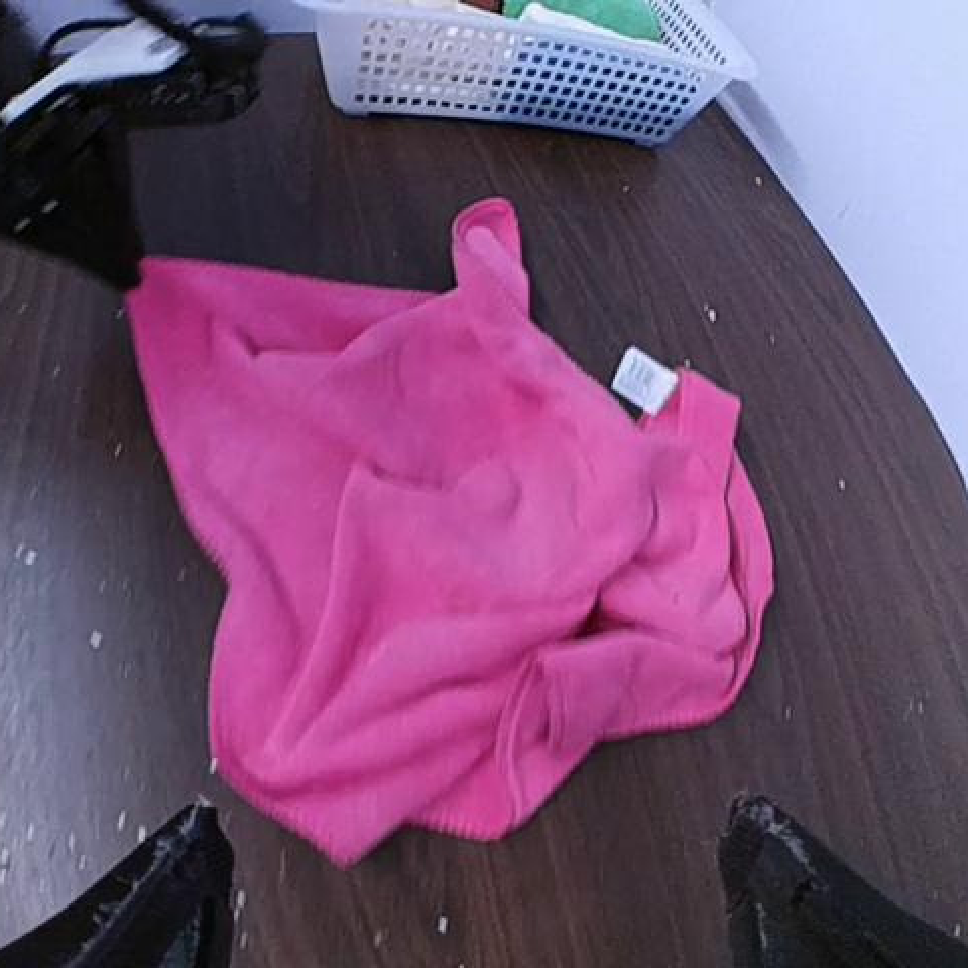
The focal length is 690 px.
Does the distance from the fingertips to the pink towel at (491, 575), in a straight line, come to at most 30 centimeters?
Yes
Pretend the robot grabs the small white label at (644, 382) and brings it to the pink towel at (491, 575). Does the gripper carry it left or right in the frame?
left
In the direction the gripper is pointing, would moving 50 centimeters take the fingertips beyond the small white label at (644, 382)?
Yes
